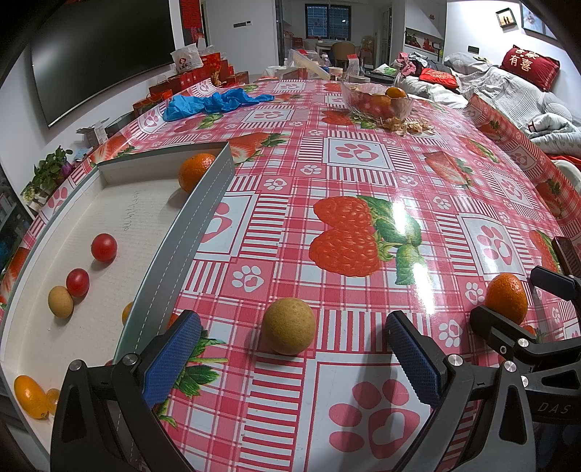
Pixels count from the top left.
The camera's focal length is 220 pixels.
Input: The longan at (289, 326): how wide?
Output: roughly 2.5 cm
Input: If you stretched a string from the longan at (289, 326) straight to the tray at (189, 232), how long would it be?
Output: roughly 8.9 cm
Input: For my depth test, please say which of the tray at (189, 232) and the table at (363, 203) is the farther object.
Output: the table
